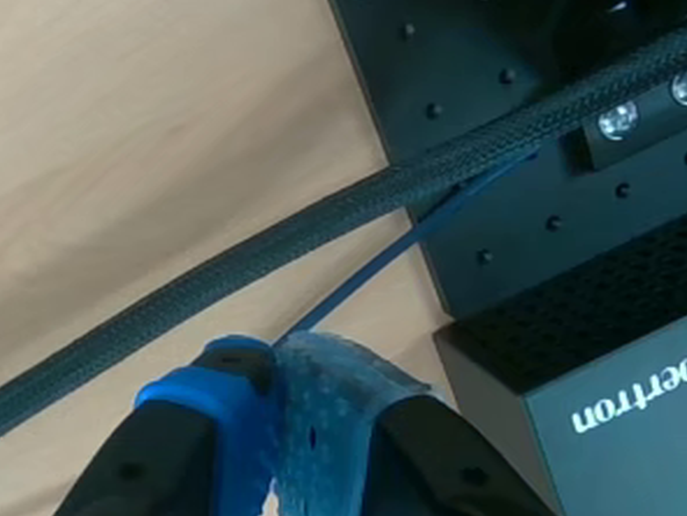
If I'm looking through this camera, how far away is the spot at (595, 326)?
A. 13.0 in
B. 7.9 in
A
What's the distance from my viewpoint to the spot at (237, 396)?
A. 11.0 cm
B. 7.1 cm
A
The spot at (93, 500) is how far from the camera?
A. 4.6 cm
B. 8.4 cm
B
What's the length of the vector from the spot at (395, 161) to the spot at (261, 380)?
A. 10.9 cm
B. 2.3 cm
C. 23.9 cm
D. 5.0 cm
C
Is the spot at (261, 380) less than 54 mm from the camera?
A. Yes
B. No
B
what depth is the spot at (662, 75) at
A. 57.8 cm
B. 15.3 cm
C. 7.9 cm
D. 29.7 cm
D
